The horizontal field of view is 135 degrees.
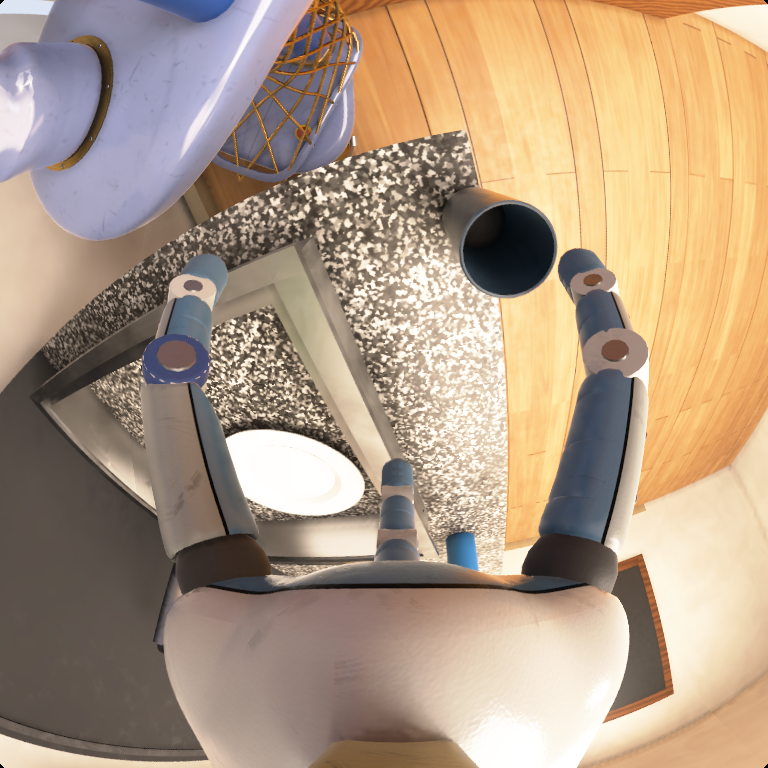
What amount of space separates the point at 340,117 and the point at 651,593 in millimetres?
4036

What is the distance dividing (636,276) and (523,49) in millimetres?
1073

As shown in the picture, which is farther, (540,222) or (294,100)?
(294,100)

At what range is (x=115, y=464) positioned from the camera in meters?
0.44

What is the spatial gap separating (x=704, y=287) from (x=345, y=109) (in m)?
1.89

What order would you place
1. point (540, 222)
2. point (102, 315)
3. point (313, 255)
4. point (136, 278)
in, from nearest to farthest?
1. point (540, 222)
2. point (313, 255)
3. point (136, 278)
4. point (102, 315)

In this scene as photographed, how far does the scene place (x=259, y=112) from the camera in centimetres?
56.6

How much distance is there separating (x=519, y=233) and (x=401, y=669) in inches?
10.98

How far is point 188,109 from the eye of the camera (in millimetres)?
172

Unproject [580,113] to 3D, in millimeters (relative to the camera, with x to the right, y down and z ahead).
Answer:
(707, -974, 728)

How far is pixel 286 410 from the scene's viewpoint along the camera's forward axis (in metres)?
0.43

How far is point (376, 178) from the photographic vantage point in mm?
244

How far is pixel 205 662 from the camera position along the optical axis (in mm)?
27

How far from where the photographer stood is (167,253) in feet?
0.92

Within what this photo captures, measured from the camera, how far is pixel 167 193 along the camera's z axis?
23.6cm

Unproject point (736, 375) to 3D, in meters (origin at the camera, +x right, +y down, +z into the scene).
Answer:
(2.724, -0.066, 1.445)

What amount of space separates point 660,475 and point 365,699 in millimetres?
3593

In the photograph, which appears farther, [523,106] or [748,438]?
[748,438]

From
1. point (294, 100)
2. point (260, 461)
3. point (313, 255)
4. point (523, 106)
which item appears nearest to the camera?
point (313, 255)

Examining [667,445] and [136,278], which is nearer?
[136,278]

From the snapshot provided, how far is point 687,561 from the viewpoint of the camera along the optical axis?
1.93 metres

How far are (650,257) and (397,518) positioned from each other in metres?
1.64

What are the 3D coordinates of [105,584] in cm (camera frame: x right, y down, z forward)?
(-54.0, 38.9, 37.8)
